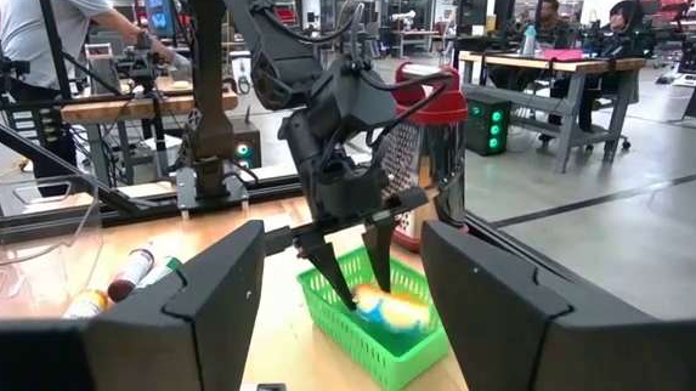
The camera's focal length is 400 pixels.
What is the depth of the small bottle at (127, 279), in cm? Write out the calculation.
Physical span ~ 7.9 cm
Edge pixels: (114, 301), (147, 250)
Apparent span = sqrt((147 - 114)**2 + (301 - 250)**2) = 61 px
Depth = focal length * physical span / apparent span = 400 * 7.9 / 61 = 51.8 cm
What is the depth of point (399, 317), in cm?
37.0
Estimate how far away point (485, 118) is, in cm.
341.0
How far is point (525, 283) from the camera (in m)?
0.068
